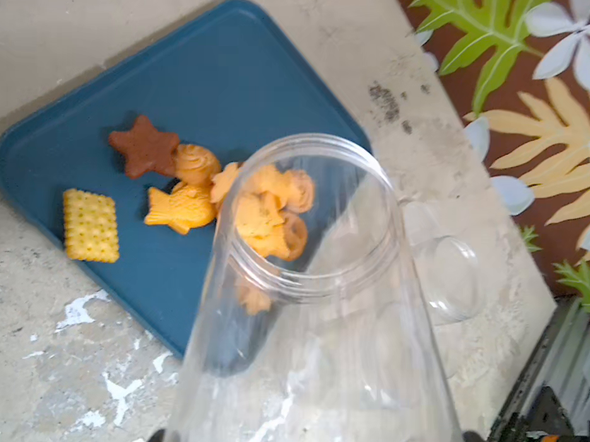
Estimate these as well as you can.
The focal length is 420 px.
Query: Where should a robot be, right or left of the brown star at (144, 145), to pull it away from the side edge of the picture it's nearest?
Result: Right.
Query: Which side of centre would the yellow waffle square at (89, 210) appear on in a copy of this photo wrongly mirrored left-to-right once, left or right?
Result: Right.
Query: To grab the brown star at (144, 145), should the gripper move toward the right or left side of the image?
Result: Left.
